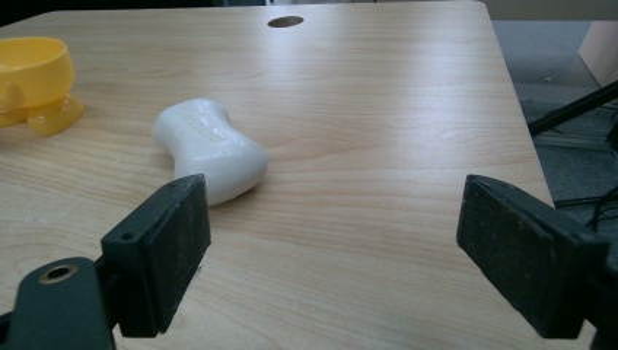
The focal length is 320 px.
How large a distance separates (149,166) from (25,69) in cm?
11.8

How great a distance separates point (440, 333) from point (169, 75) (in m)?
0.330

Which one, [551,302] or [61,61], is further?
[61,61]

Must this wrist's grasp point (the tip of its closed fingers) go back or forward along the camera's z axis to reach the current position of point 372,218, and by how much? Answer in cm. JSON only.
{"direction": "forward", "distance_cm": 4.7}

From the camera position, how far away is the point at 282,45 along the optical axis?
35.9cm

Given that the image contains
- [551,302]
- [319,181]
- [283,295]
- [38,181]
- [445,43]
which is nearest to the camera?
[551,302]

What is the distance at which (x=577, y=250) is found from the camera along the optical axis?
60mm

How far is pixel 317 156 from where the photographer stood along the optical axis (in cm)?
20.1

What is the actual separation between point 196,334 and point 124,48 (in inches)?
16.48

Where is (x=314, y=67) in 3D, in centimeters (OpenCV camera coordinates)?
(0.5, -10.2, 30.4)

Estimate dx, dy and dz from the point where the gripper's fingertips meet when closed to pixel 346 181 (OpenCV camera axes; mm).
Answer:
(13, -3, 69)

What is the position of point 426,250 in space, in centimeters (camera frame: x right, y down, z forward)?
(5.3, 3.4, 14.3)

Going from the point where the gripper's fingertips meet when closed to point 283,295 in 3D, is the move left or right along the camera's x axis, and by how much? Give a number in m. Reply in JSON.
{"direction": "left", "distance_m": 0.019}

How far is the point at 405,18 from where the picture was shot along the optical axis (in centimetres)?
38.5

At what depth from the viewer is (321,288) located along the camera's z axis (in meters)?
0.134

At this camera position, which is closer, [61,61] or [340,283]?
[340,283]

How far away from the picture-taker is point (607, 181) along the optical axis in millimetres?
1084

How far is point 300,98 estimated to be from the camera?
260 mm

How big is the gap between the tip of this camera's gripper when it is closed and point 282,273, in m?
0.052

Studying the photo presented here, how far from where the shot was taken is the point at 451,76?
10.32 inches

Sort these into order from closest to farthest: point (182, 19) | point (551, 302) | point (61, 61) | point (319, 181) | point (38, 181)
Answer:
point (551, 302) < point (319, 181) < point (38, 181) < point (61, 61) < point (182, 19)

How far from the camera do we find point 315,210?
6.58 inches

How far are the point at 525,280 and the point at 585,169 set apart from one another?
1428 millimetres

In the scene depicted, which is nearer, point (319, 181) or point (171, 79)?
point (319, 181)

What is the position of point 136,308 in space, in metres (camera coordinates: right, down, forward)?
(-0.036, 0.028, 0.065)

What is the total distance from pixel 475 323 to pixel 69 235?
0.662 ft

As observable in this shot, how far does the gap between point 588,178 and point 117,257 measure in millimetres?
1458
